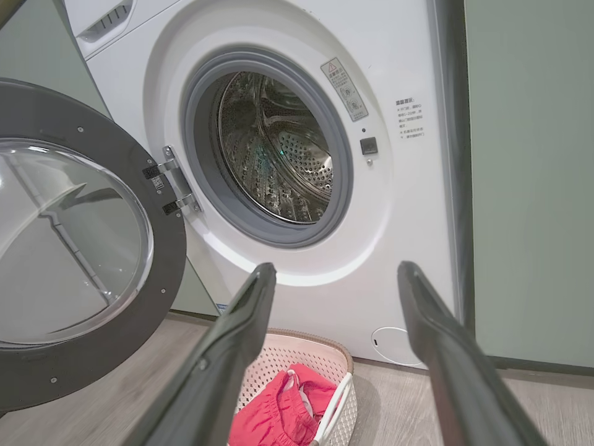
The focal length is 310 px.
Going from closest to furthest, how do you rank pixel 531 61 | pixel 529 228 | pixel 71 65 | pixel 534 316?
pixel 531 61 → pixel 529 228 → pixel 534 316 → pixel 71 65

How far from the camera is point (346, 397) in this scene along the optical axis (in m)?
0.46

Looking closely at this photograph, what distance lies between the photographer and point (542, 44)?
0.951 ft

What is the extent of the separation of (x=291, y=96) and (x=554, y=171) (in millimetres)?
390

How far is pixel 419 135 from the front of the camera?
0.38 meters

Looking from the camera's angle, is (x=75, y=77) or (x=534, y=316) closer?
(x=534, y=316)

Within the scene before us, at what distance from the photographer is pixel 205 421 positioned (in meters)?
0.06

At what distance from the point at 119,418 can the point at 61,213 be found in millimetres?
601

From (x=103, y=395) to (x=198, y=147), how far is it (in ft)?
2.58

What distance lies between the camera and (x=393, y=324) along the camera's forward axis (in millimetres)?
557

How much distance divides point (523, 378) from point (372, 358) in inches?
11.96

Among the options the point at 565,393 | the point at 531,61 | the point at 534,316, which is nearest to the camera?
the point at 531,61

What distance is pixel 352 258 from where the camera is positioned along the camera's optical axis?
546 millimetres

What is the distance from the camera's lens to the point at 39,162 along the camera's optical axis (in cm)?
48.0

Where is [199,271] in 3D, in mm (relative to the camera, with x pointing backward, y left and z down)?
(-794, 243, 123)

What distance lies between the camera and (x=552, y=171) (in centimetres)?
33.1

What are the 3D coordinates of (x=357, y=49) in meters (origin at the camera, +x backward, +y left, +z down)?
(-0.373, -0.074, -0.207)

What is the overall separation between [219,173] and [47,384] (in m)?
0.46

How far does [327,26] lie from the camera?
0.38 meters

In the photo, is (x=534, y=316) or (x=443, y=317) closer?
(x=443, y=317)

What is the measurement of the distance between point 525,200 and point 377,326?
350 mm

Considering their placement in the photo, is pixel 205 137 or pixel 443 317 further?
pixel 205 137

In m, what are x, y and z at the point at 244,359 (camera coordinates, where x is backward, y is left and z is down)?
(-0.080, 0.014, 0.036)
